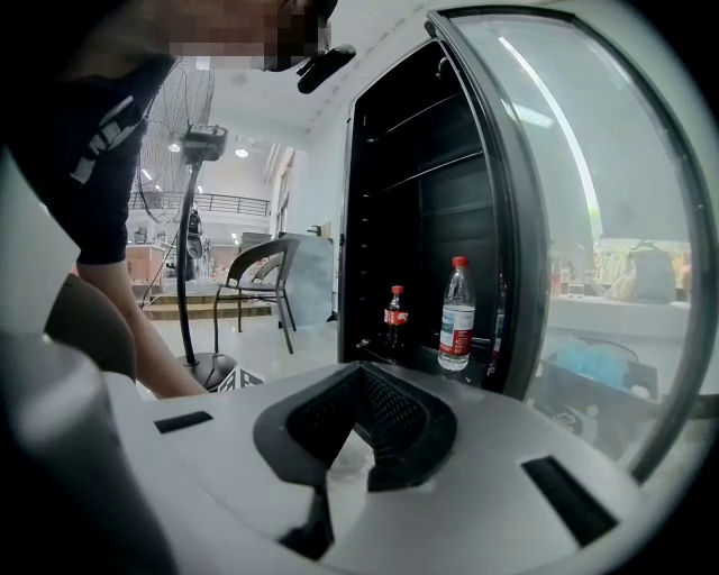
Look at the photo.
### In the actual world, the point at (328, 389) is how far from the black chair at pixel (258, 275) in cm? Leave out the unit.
144.6

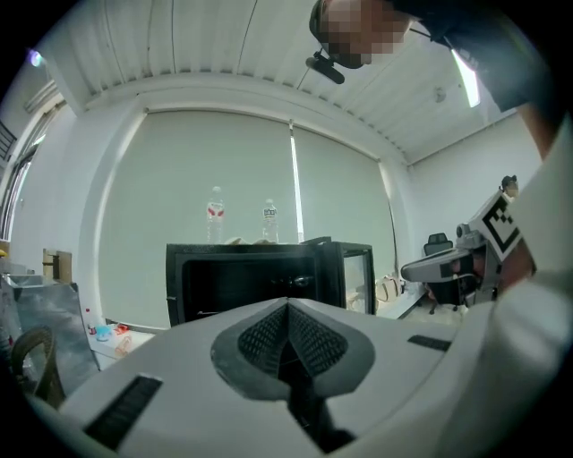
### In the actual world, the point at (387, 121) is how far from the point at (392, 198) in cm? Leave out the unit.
131.2

